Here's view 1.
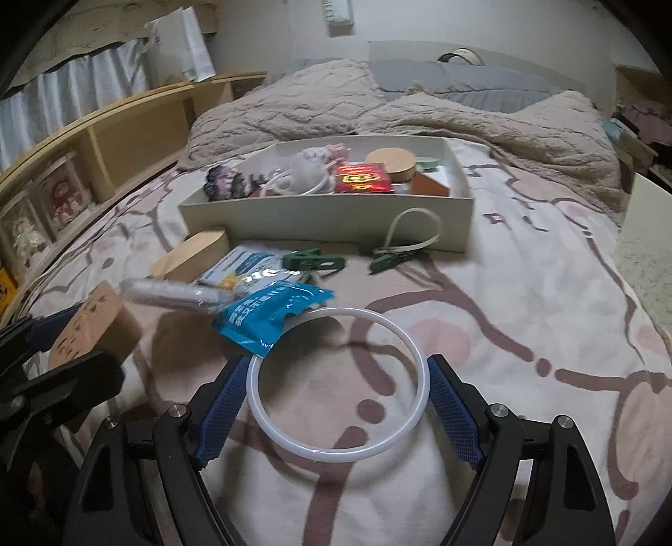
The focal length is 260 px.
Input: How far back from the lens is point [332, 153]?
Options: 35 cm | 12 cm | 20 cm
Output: 35 cm
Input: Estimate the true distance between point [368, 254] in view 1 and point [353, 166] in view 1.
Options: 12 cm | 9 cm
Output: 12 cm
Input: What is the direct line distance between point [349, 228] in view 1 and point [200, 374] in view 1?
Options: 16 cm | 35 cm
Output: 16 cm
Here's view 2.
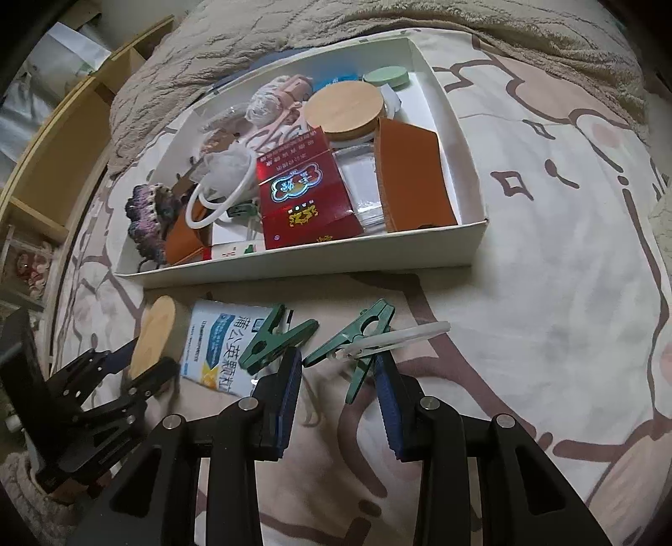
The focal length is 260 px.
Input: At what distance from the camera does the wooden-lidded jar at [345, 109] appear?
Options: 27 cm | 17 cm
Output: 17 cm
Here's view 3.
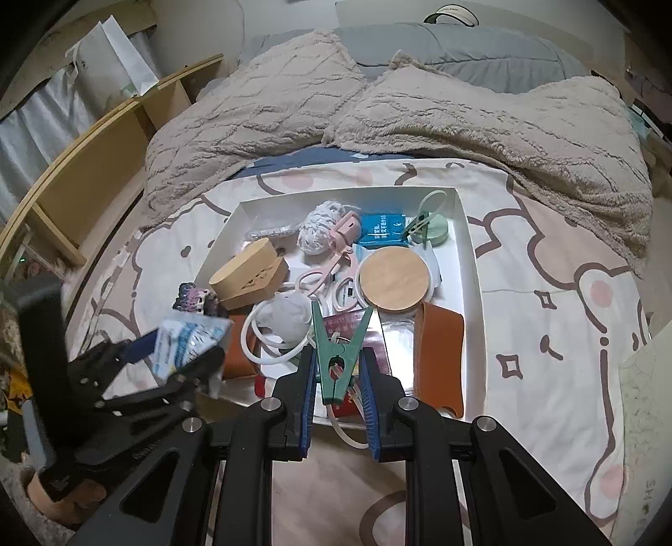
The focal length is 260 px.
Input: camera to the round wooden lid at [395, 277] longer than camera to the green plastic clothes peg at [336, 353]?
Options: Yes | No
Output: Yes
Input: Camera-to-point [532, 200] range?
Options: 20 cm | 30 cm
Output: 30 cm
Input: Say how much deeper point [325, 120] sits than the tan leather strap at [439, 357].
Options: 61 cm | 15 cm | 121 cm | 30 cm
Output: 30 cm
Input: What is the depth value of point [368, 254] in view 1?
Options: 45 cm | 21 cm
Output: 21 cm
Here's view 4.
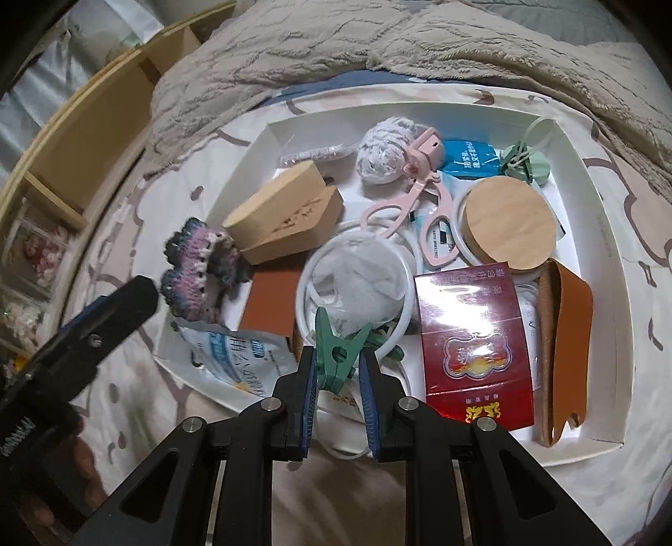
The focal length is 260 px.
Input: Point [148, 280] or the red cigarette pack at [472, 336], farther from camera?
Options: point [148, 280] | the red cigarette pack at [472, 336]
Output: the red cigarette pack at [472, 336]
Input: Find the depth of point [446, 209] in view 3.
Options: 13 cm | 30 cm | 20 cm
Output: 30 cm
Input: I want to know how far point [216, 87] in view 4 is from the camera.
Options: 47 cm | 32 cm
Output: 32 cm
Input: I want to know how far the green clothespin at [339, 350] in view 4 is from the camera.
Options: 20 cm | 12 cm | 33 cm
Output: 12 cm
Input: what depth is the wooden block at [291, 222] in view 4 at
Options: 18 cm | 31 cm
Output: 18 cm
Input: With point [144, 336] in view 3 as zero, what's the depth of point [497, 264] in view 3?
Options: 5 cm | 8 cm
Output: 8 cm
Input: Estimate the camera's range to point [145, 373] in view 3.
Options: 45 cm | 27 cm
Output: 27 cm
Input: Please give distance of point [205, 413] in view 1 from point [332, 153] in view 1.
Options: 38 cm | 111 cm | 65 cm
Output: 38 cm
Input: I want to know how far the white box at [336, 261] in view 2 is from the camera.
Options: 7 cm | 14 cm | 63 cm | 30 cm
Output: 14 cm
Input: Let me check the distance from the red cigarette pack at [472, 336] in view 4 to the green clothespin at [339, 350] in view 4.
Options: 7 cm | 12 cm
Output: 7 cm
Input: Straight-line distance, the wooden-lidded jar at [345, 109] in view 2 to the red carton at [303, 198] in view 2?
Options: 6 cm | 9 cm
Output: 9 cm
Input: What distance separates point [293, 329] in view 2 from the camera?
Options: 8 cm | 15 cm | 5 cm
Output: 15 cm
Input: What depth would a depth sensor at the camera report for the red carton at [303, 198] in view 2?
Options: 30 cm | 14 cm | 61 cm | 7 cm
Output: 14 cm
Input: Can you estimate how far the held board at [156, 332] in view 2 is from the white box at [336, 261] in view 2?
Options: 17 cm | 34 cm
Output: 17 cm
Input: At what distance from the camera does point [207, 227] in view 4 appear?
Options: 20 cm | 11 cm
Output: 20 cm
